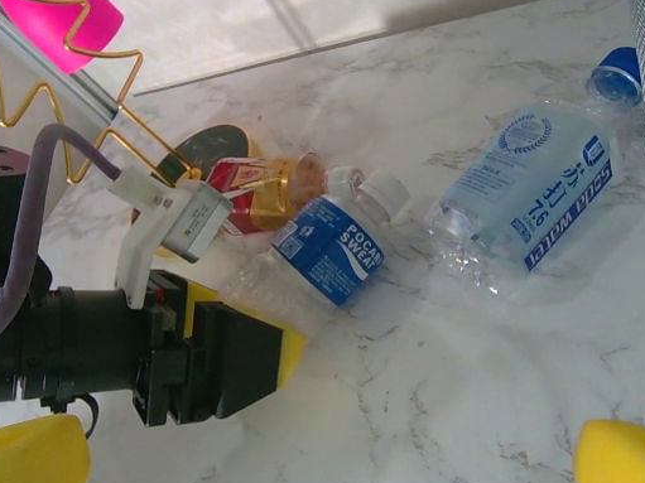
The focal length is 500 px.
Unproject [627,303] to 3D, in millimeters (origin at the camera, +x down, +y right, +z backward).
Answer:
(32, 158, -252)

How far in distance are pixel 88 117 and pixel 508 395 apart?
30.15 inches

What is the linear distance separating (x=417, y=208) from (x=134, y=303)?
0.667 feet

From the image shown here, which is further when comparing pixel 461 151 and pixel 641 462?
pixel 461 151

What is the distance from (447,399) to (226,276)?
222mm

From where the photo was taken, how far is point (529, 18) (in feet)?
1.341

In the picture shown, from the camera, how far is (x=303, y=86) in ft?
1.737

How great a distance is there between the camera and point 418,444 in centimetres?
26.7

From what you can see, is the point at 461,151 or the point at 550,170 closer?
the point at 550,170

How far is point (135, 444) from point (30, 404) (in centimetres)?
16.1

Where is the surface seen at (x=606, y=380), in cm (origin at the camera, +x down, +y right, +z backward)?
(6.8, 13.9, -23.9)

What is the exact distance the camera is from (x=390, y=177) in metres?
0.331

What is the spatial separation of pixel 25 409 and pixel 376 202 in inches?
15.38

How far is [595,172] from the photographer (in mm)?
265

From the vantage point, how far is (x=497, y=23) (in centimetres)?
42.5

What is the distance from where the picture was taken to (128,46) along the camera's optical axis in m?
0.670

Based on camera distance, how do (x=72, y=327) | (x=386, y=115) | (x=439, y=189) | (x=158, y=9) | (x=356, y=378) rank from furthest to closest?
(x=158, y=9) > (x=386, y=115) > (x=439, y=189) > (x=356, y=378) > (x=72, y=327)

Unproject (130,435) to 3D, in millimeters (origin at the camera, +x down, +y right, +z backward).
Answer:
(151, -148, -381)

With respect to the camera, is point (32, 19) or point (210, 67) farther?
point (210, 67)

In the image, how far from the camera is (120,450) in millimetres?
377

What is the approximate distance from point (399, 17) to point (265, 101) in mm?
166

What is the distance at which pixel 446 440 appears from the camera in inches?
10.29

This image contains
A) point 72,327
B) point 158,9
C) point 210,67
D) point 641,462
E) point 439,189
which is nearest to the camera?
point 641,462
